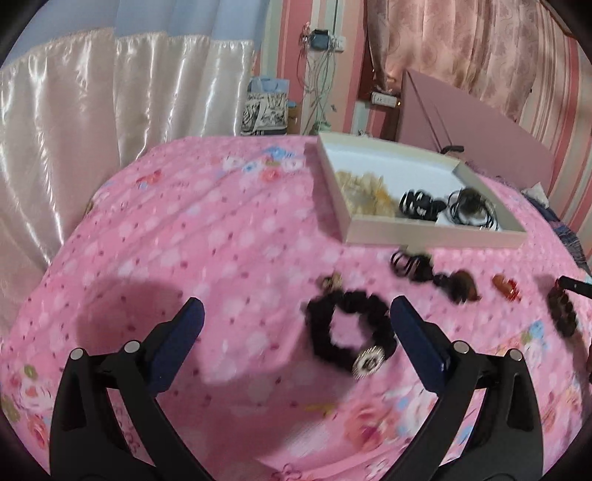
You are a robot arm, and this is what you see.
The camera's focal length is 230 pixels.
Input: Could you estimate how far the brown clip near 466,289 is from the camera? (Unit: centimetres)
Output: 17.0 cm.
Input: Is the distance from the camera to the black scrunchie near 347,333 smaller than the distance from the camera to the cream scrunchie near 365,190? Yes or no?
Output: Yes.
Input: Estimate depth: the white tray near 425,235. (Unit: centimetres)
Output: 20.8 cm.
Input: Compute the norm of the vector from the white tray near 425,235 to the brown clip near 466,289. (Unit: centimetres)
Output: 7.2 cm.
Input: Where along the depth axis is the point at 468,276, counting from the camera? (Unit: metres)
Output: 0.187 m.
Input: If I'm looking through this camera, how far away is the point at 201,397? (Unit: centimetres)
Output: 10.3 cm.
